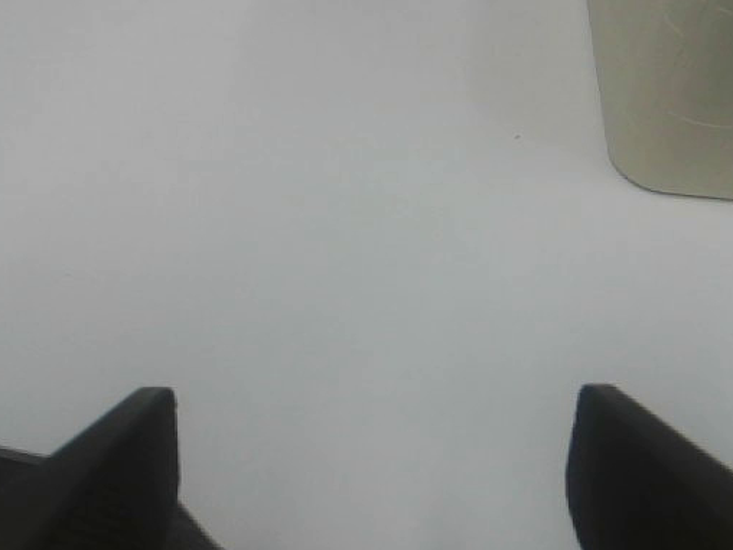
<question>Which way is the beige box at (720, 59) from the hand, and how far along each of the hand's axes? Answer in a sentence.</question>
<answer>I can touch the beige box at (720, 59) with my fingertips by moving 0.155 m right, 0.037 m up and 0.220 m forward.</answer>
